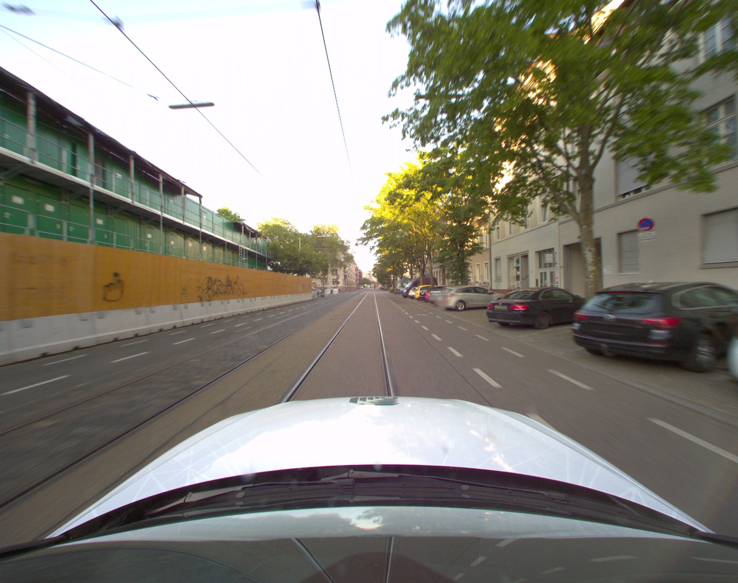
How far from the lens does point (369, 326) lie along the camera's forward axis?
1134cm

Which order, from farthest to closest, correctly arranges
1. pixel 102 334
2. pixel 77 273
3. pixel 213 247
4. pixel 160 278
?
1. pixel 213 247
2. pixel 160 278
3. pixel 102 334
4. pixel 77 273

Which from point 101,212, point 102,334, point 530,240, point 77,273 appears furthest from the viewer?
point 530,240

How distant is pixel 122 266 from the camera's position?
9.94 metres

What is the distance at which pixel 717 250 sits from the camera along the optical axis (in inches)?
362

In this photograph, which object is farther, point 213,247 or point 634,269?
point 213,247

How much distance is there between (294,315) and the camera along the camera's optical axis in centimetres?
1672

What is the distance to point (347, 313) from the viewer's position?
17.1m

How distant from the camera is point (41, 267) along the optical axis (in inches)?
298

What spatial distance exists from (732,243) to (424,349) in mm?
10042

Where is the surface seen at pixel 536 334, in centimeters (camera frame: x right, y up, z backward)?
(503, -127, -891)

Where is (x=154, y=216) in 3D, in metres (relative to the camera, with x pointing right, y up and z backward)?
(-12.91, 4.44, -17.77)

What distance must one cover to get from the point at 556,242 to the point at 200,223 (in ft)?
87.1

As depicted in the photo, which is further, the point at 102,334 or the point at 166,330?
the point at 166,330

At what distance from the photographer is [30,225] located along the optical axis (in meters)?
11.4

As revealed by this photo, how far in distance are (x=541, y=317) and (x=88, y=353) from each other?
43.5 ft

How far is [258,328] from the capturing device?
466 inches

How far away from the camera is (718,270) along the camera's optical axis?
29.9ft

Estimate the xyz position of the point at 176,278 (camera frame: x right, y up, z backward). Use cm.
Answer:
(-827, 55, -1276)

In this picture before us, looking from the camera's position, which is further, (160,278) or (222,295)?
(222,295)

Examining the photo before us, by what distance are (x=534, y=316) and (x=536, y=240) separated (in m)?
11.9

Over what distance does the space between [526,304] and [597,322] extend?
398 cm

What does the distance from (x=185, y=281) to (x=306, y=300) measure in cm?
2334
